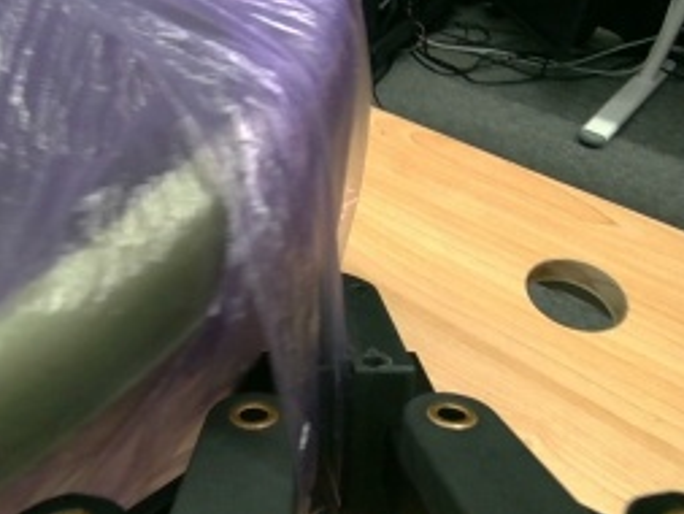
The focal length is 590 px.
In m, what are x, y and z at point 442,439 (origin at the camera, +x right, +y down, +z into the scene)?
(0.011, 0.020, 0.067)

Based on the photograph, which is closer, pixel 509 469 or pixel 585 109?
pixel 509 469

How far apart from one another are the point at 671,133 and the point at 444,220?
1.513m

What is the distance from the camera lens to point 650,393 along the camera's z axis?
0.925ft

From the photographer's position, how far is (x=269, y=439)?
6.6 centimetres

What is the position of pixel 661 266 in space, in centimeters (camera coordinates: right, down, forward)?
(17.0, 0.6, 34.1)

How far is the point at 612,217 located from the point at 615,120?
4.517ft

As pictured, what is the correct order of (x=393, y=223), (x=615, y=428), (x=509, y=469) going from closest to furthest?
(x=509, y=469) < (x=615, y=428) < (x=393, y=223)

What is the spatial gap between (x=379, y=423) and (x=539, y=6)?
1.827 metres

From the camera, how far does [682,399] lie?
28.1 cm

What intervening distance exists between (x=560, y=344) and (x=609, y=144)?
56.29 inches

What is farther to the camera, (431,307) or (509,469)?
(431,307)

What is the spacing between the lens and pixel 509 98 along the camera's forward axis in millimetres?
1713

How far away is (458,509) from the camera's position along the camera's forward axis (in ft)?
0.187

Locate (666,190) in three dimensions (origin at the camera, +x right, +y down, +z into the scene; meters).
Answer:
(0.739, -0.151, 1.460)

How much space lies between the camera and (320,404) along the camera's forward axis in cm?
8.0

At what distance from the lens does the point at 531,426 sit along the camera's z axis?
265 millimetres

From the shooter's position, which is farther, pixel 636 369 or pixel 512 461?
pixel 636 369

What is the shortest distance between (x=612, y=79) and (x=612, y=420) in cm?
176.2

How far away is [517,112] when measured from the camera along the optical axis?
1.665 m

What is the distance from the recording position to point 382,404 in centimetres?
7.8

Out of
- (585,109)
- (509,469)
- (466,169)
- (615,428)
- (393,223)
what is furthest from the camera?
(585,109)
